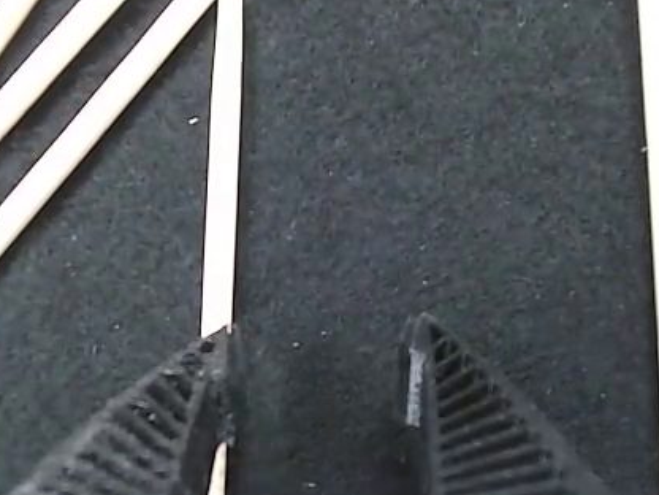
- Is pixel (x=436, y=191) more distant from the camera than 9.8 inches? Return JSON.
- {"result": false}
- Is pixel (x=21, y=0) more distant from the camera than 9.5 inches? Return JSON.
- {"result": false}
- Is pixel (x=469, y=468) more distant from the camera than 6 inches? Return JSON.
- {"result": false}
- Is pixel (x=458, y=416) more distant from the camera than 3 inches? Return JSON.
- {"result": true}
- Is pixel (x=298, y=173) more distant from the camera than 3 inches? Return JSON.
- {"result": true}
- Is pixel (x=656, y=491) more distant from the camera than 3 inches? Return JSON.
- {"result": true}
